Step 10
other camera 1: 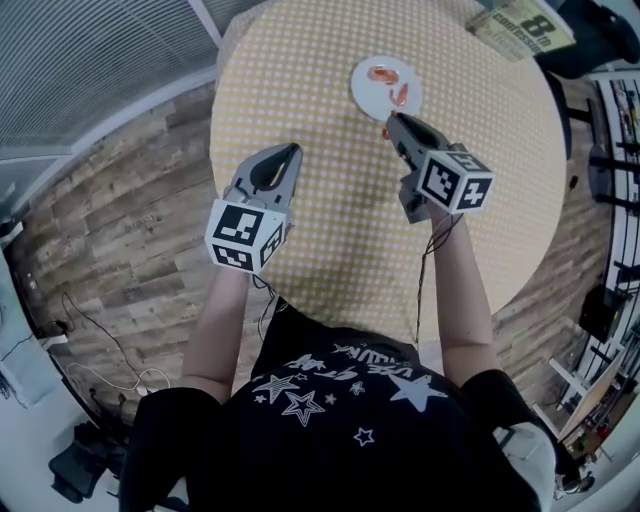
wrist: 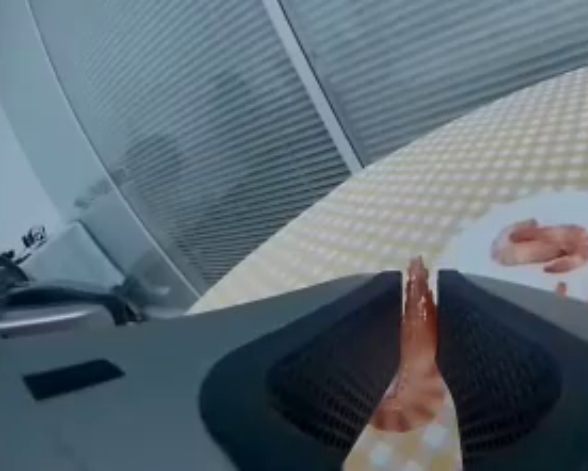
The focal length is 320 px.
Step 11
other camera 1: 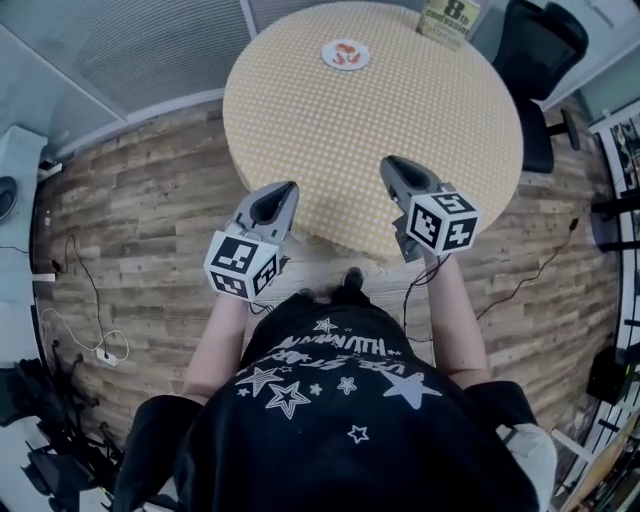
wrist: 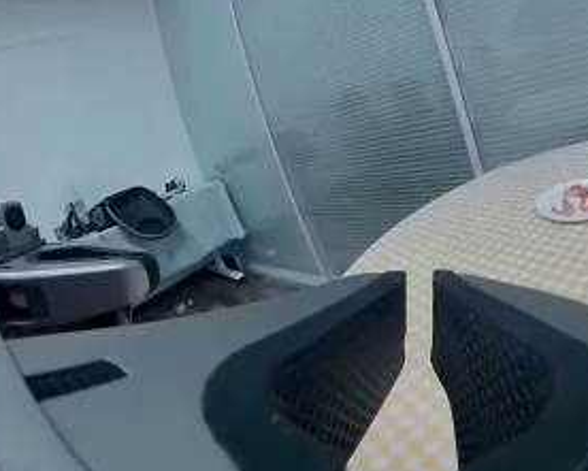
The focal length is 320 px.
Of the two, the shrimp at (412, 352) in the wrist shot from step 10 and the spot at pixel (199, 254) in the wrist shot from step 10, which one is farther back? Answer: the spot at pixel (199, 254) in the wrist shot from step 10
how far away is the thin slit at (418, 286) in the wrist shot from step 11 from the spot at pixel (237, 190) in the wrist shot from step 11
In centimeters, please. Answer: about 194.9 centimeters
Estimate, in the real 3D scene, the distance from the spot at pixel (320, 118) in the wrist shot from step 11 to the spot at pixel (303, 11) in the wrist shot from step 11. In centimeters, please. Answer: about 47.6 centimeters
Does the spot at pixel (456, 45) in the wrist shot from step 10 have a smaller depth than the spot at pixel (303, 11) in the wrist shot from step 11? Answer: yes
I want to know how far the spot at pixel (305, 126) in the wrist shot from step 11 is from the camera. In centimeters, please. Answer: about 148.4 centimeters
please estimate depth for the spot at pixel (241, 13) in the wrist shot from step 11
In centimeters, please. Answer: about 145.8 centimeters
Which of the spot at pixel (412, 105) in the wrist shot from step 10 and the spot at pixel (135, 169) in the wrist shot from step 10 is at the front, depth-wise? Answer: the spot at pixel (412, 105) in the wrist shot from step 10
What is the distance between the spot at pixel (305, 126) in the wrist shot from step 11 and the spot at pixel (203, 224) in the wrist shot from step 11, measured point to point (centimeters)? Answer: about 119.3 centimeters
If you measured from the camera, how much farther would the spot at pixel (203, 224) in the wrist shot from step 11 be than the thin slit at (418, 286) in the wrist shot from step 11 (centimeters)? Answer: about 190.4 centimeters
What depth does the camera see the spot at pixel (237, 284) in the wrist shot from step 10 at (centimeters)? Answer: about 39.5 centimeters
